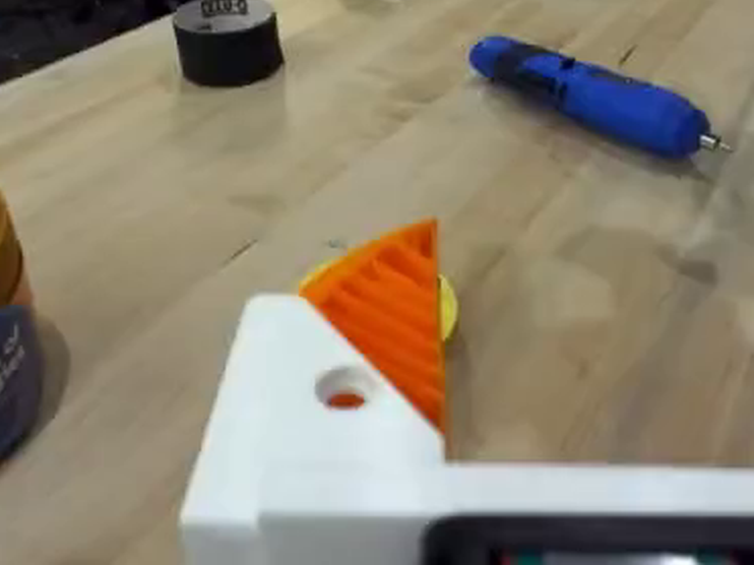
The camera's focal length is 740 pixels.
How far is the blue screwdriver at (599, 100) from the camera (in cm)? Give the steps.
True span: about 4.4 cm
Edge pixels: (590, 127), (610, 72)
Span in the image = sqrt((610 - 590)^2 + (127 - 72)^2) = 59 px
Distance = focal length * true span / span in the image = 740 * 4.4 / 59 = 55.2 cm
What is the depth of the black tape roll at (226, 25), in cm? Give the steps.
True span: about 8.1 cm
Edge pixels: (179, 48), (277, 33)
Span in the image = sqrt((277 - 179)^2 + (48 - 33)^2) = 99 px
Distance = focal length * true span / span in the image = 740 * 8.1 / 99 = 60.5 cm
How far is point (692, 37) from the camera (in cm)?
72.5
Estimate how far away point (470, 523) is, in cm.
9.9
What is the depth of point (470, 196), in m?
0.498
